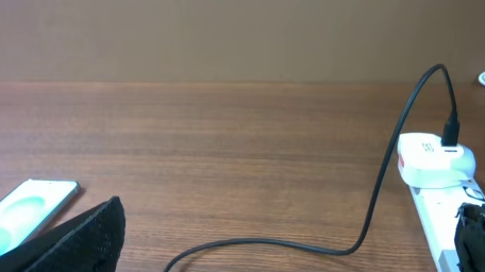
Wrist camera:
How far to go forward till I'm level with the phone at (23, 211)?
The phone at (23, 211) is 7.4 in ahead.

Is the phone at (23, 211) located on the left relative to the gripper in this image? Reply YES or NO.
YES

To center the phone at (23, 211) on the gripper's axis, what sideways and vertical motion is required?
Move the gripper 10.6 in left and 7.1 in down.

